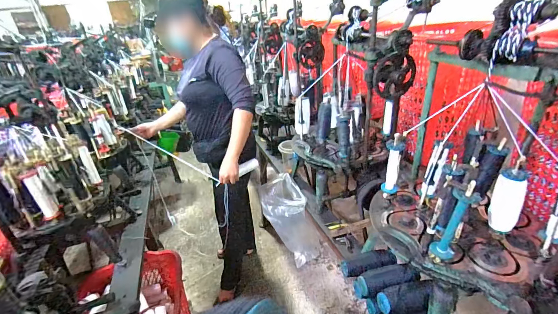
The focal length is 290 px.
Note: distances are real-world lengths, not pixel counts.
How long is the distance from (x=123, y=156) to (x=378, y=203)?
1.30 metres

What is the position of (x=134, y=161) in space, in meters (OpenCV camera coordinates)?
(-0.772, 0.025, 1.540)

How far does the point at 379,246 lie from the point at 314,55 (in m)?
0.95

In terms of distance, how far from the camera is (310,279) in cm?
171.0

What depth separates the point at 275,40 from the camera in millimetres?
1872

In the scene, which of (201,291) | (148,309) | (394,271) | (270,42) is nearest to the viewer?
(394,271)

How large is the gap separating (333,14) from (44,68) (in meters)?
1.40

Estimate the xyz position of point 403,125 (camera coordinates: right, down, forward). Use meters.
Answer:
(0.554, -0.139, 1.273)

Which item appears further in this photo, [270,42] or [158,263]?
[270,42]

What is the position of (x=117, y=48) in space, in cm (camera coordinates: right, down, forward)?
(-131.7, -88.5, 234.2)

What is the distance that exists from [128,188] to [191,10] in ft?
2.83

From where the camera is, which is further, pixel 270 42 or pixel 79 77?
pixel 270 42

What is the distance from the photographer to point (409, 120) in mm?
1237

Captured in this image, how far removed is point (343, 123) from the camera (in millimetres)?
1011

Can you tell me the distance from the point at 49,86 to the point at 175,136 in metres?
0.91

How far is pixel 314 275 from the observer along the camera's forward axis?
1.73 meters

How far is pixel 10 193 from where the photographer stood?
2.766 feet

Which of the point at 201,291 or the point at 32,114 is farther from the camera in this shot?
the point at 201,291

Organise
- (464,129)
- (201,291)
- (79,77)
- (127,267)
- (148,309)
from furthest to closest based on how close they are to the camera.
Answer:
(201,291), (79,77), (148,309), (127,267), (464,129)

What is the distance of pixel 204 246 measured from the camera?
80.63 inches

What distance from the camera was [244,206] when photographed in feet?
6.01

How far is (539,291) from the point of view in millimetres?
577

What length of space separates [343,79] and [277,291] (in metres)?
1.24
